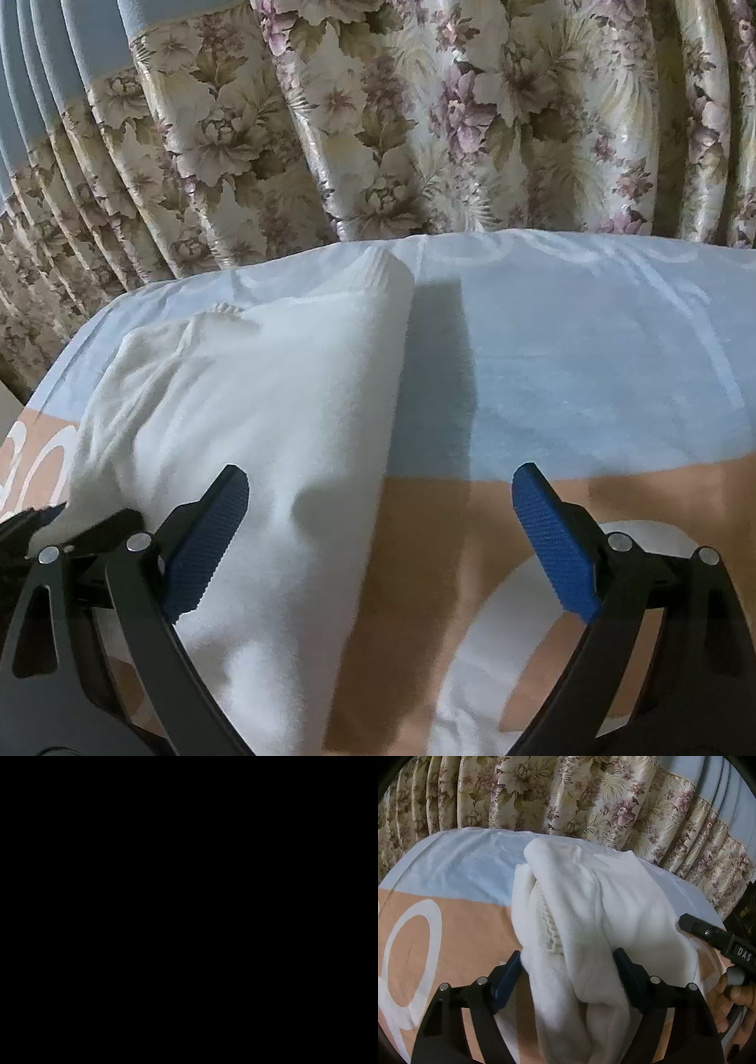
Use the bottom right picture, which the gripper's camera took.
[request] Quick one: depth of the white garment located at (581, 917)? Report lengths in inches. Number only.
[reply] 4
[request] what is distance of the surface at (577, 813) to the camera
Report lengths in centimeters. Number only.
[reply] 47
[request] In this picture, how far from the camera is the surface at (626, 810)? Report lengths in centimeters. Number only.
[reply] 37
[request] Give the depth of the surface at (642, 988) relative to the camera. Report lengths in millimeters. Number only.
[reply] 65
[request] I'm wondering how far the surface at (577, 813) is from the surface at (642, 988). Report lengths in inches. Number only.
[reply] 23
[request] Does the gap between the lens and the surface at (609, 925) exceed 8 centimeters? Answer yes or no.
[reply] yes
